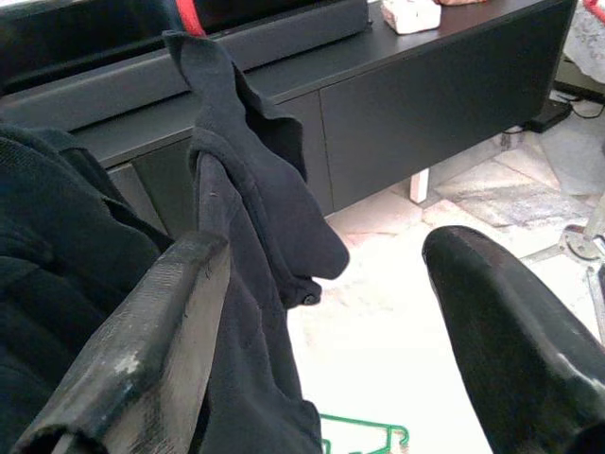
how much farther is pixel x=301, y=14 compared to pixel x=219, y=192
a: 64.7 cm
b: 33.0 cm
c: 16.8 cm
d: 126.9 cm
a
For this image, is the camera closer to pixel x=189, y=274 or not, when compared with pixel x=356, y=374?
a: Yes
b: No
a
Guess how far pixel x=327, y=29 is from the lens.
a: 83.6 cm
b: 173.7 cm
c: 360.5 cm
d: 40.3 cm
a
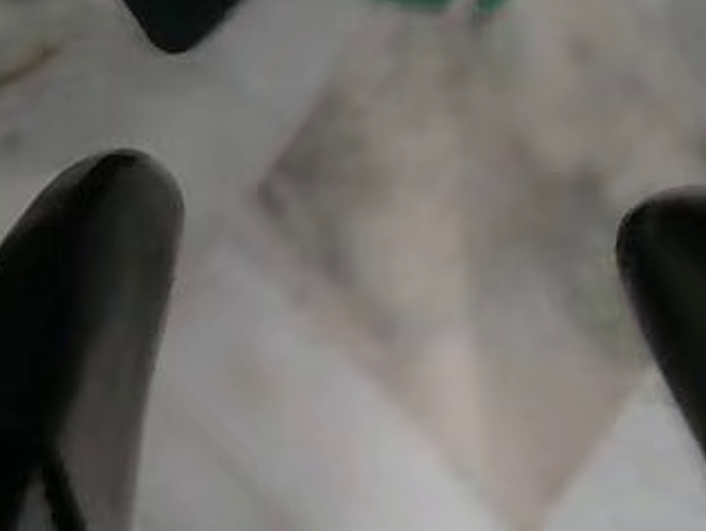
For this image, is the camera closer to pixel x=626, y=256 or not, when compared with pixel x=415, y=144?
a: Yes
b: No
a
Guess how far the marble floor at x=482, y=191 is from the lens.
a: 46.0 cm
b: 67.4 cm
b
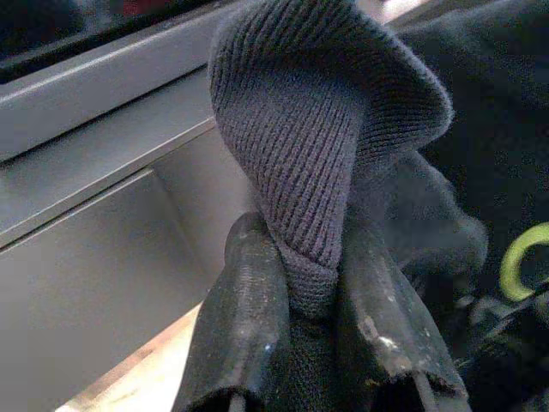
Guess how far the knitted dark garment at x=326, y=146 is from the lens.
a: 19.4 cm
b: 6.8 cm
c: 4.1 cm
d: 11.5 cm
b
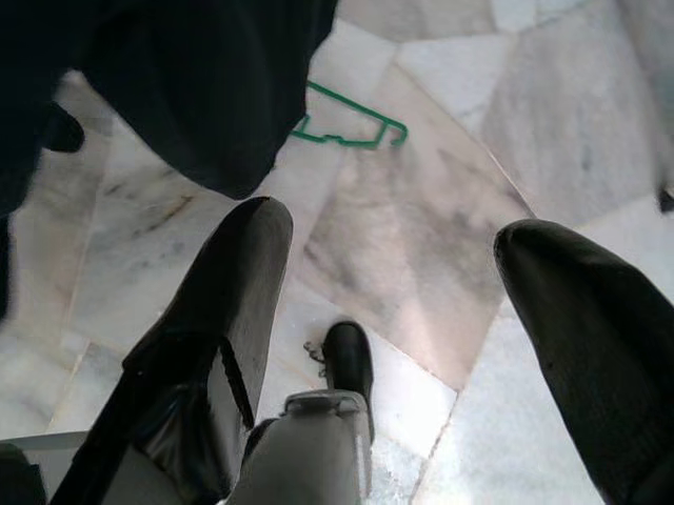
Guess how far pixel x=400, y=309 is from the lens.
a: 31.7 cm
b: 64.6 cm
b
